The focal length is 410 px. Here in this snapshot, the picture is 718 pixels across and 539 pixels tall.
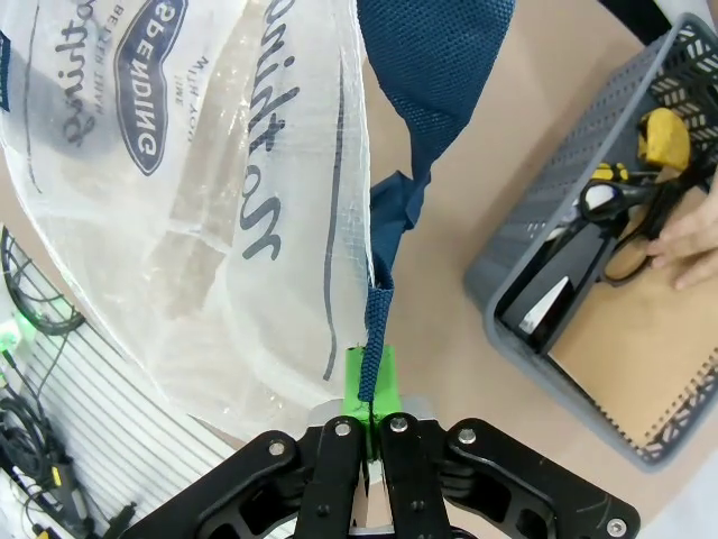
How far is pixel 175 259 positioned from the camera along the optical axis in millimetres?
333

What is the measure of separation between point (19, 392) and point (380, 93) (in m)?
0.725

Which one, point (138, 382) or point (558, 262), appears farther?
point (138, 382)

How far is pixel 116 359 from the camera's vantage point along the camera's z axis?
0.528 meters

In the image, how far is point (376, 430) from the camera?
4.33 inches

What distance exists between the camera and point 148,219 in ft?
1.093

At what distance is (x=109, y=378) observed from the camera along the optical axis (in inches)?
21.13

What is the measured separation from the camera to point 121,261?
331 millimetres

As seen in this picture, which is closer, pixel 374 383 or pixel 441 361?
pixel 374 383

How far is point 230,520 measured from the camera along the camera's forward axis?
81 millimetres

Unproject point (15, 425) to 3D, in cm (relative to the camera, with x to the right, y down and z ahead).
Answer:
(-62.3, 26.4, 53.6)

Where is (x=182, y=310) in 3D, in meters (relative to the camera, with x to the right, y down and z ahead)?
(-0.146, 0.025, 0.331)

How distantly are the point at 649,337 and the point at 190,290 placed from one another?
0.417 meters

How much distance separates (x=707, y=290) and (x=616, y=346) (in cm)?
11.8

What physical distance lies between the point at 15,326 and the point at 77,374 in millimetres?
141

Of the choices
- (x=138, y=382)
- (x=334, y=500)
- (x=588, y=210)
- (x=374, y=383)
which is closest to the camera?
(x=334, y=500)

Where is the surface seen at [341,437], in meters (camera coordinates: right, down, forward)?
(-0.003, 0.040, 0.100)

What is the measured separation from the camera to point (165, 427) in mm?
538

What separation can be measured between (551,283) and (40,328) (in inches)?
26.79

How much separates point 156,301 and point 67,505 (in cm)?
61.0

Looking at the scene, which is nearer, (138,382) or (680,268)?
(680,268)

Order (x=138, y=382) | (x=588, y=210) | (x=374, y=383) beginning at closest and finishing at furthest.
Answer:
1. (x=374, y=383)
2. (x=588, y=210)
3. (x=138, y=382)

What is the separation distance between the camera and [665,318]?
0.303 metres
